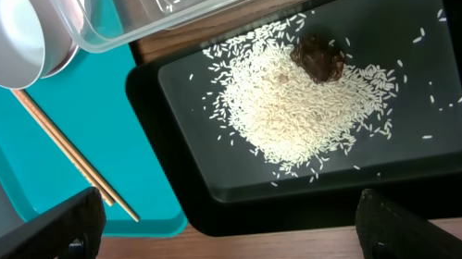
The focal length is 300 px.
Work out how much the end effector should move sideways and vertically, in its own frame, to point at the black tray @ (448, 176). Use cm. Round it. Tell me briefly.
Move 18 cm right and 9 cm down.
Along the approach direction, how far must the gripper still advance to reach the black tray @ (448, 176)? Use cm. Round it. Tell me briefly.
13 cm forward.
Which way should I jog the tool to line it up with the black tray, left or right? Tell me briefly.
For the black tray, it's right.
